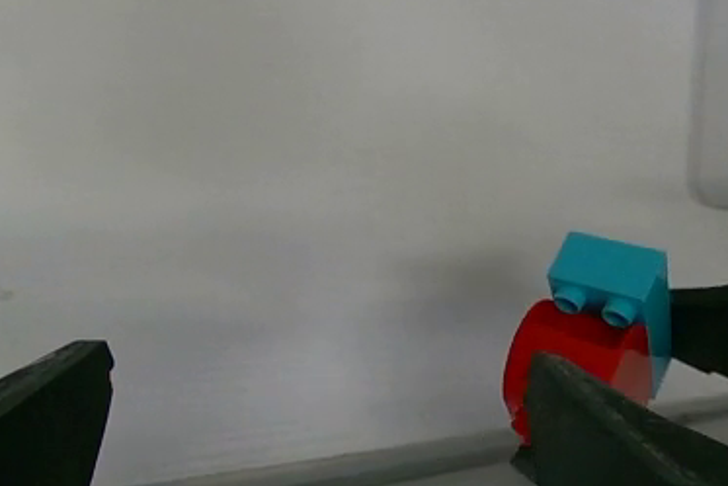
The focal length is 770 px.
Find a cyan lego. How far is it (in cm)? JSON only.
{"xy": [613, 280], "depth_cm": 23.2}
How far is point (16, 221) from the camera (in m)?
0.288
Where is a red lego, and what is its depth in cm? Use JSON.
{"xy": [606, 350], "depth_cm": 22.9}
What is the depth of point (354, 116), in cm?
35.6
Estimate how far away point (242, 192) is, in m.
0.332
